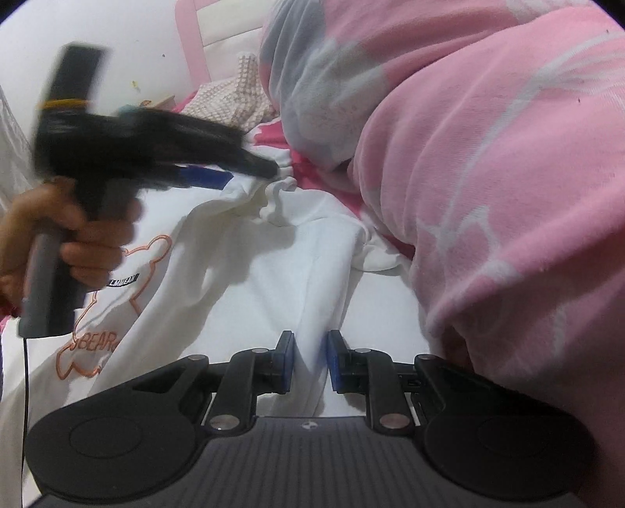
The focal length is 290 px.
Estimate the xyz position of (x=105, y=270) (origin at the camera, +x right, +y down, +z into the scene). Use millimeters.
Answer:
(-127, 1, 150)

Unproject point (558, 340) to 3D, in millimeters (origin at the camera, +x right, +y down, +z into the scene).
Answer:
(57, 16, 49)

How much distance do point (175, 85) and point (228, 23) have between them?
1.438 feet

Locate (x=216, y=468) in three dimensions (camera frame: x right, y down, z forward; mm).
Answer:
(-17, 37, 43)

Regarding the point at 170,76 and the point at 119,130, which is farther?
the point at 170,76

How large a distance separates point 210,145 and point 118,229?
7.4 centimetres

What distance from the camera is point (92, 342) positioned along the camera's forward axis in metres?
0.20

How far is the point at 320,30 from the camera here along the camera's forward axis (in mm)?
143

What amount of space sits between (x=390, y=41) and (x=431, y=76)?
3.8cm

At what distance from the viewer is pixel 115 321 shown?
0.698 feet

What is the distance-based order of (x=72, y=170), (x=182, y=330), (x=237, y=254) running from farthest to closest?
(x=237, y=254), (x=182, y=330), (x=72, y=170)

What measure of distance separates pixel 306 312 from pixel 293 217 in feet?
0.30

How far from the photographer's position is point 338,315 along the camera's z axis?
0.16 metres

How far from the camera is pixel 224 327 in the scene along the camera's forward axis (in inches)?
6.62

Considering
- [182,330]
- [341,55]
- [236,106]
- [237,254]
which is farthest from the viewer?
[236,106]

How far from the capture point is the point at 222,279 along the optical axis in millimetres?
193

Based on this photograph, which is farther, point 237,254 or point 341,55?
point 237,254

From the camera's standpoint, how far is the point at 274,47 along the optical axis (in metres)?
0.21

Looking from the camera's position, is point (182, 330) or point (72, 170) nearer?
point (72, 170)

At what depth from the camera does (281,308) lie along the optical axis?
6.58 inches

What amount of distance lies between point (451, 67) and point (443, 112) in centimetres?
1.9

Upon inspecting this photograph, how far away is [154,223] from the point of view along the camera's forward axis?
312mm

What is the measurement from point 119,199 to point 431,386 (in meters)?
0.17
